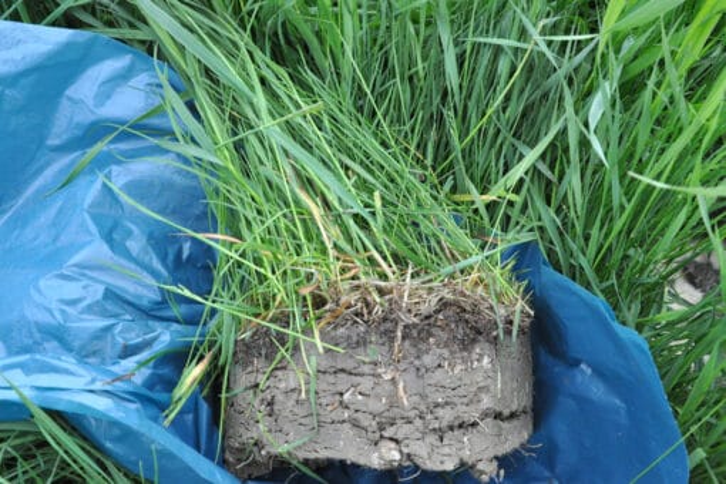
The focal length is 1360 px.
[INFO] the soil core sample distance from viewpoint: 34.7 inches
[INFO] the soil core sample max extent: 7.9 inches
